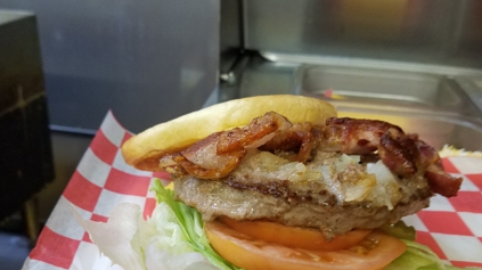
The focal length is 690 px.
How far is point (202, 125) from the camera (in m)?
0.311
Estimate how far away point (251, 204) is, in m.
0.293
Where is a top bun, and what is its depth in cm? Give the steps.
Position in the image: (217, 122)
Endpoints: (121, 149), (333, 106)
Span in the image = sqrt((333 - 121)^2 + (149 - 106)^2) = 216 px
Physical span: about 9.8 cm
Depth = focal length * physical span / span in the image = 690 * 9.8 / 216 = 31.3 cm
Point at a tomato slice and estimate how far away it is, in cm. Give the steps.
Position in the image: (303, 258)
Endpoints: (212, 246), (399, 255)
Span in the image = sqrt((399 - 212)^2 + (255 - 246)^2) = 187 px
Physical span: about 7.9 cm
Depth = focal length * physical span / span in the image = 690 * 7.9 / 187 = 29.1 cm
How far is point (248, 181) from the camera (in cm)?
29.5
